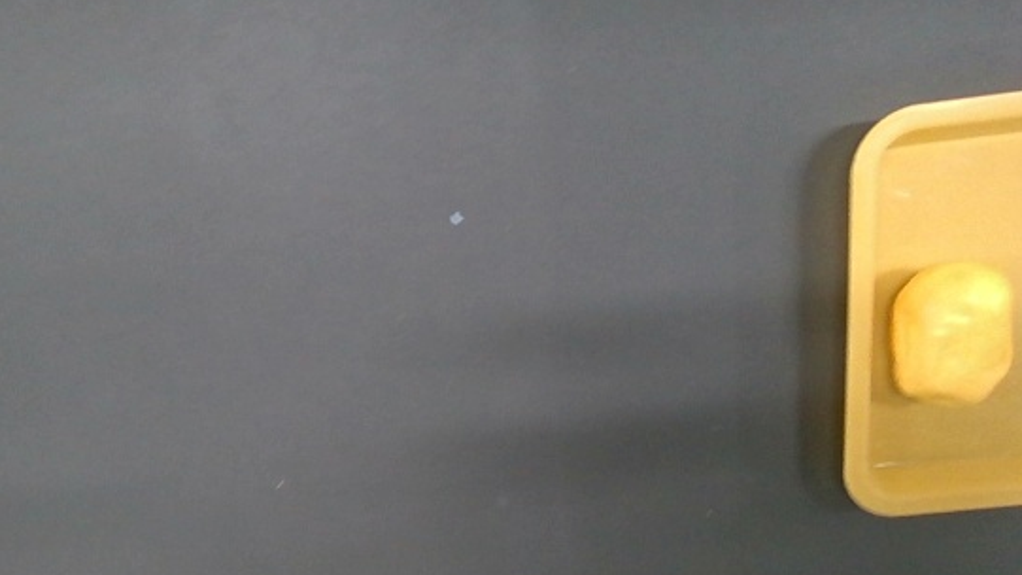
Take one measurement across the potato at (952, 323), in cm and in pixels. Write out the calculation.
Physical size ≈ 8.6 cm
Edge pixels: (952, 263), (952, 401)
Size in pixels = 401 - 263 = 138 px
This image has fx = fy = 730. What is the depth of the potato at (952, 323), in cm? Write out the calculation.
Depth = focal length · physical size / size in pixels = 730 · 8.6 / 138 = 45.5 cm
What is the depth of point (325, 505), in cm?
53.6
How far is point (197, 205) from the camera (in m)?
0.484
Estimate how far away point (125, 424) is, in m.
0.526
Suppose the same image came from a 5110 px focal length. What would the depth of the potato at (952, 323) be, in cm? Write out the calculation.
Depth = focal length · physical size / size in pixels = 5110 · 8.6 / 138 = 318.4 cm
